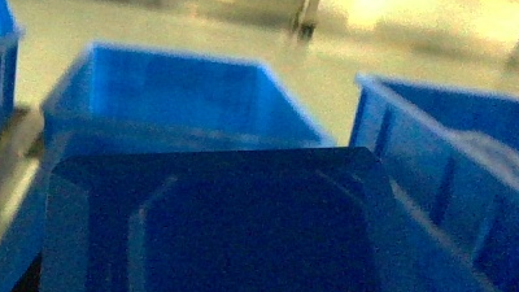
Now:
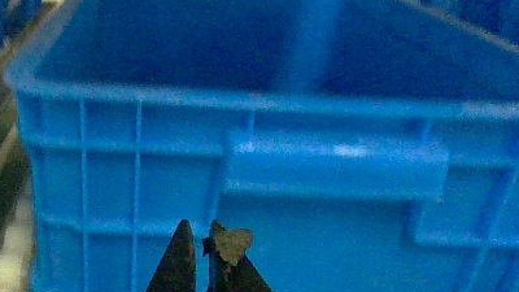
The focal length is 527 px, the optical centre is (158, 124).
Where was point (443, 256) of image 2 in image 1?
out of view
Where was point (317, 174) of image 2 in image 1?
out of view
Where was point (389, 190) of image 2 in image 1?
out of view
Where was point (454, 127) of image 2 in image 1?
out of view
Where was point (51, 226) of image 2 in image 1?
out of view
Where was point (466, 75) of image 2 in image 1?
out of view
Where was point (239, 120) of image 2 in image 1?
out of view
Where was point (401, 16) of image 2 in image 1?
[442, 274]
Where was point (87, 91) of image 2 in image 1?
out of view
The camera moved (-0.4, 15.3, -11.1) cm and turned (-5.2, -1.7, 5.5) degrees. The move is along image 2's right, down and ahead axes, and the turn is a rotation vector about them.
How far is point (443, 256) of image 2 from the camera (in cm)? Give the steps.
Match in image 1: out of view, so can't triangulate
Depth ≈ 28.3 cm
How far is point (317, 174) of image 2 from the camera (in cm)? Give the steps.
Match in image 1: out of view, so can't triangulate
Depth ≈ 23.9 cm
